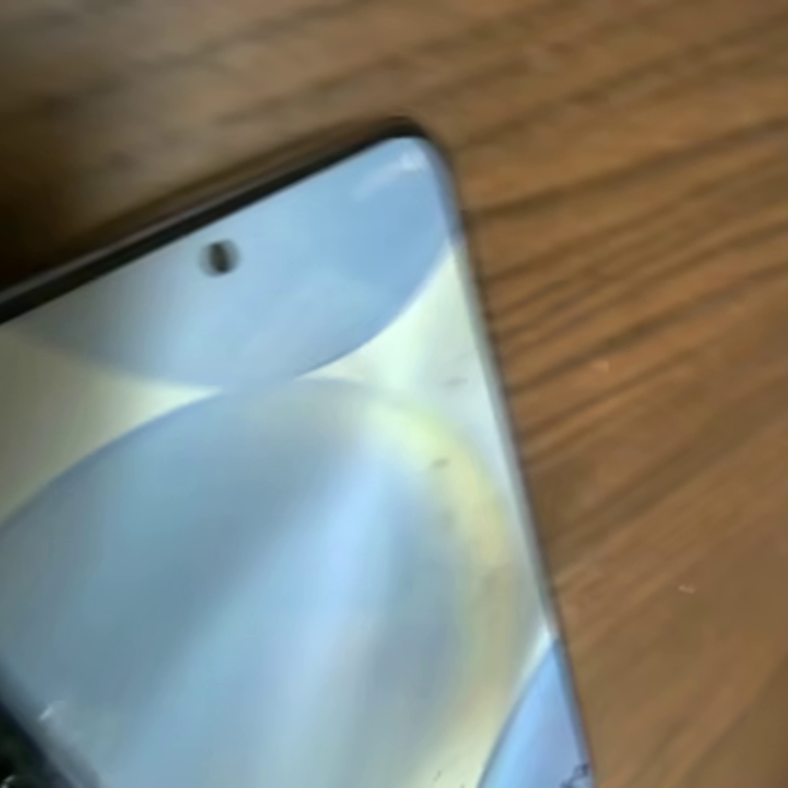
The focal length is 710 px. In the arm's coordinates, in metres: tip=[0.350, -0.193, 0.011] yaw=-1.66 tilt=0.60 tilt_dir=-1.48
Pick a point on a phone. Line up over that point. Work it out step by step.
Phone: at (169, 478)
Going straight down, the gripper lands at: (385, 566)
Offset right in the image ≈ -0.029 m
Offset up in the image ≈ 0.023 m
Image right, in the arm's axes = (cos(yaw), sin(yaw)) = (cos(-1.66), sin(-1.66)) = (-0.089, -0.996)
Image up, in the arm's axes = (-sin(yaw), cos(yaw)) = (0.996, -0.089)
Move = offset right × image right + offset up × image up = -0.029 × (-0.089, -0.996) + 0.023 × (0.996, -0.089) = (0.025, 0.027) m
Target = tip + move = (0.350, -0.193) + (0.025, 0.027) = (0.375, -0.166) m
Length of the move = √(0.025² + 0.027²) = 0.037 m
Lined up before the move (within 0.02 m)? 0.037 ≥ 0.02, so no
